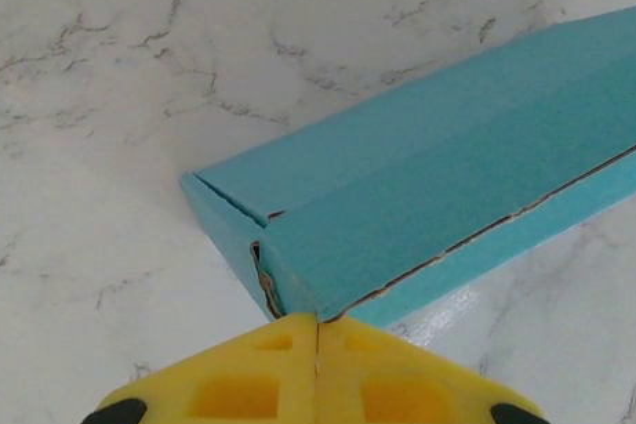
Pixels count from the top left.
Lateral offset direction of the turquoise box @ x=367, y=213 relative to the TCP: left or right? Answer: Right.
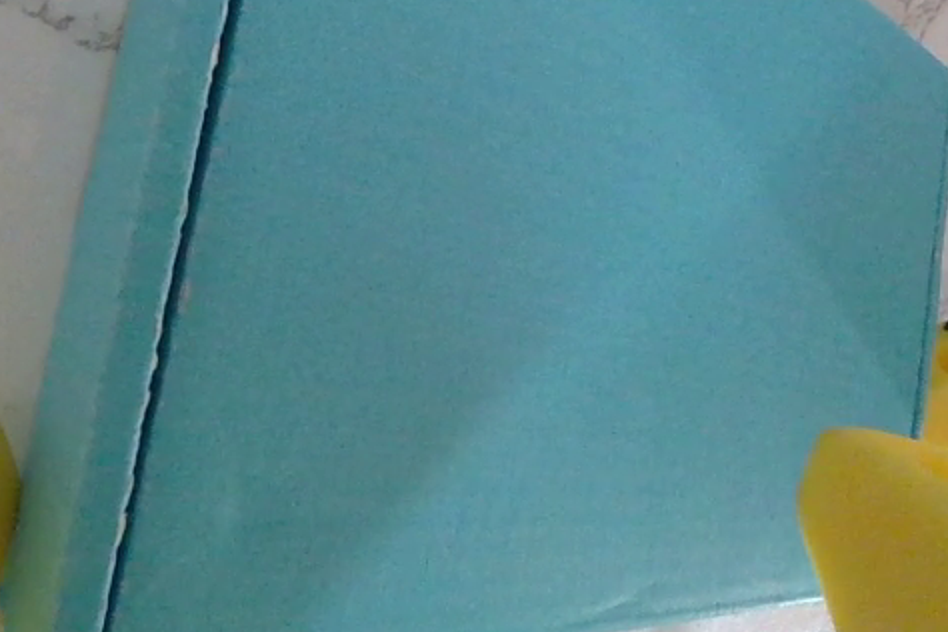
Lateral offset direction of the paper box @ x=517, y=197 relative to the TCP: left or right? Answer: Right.
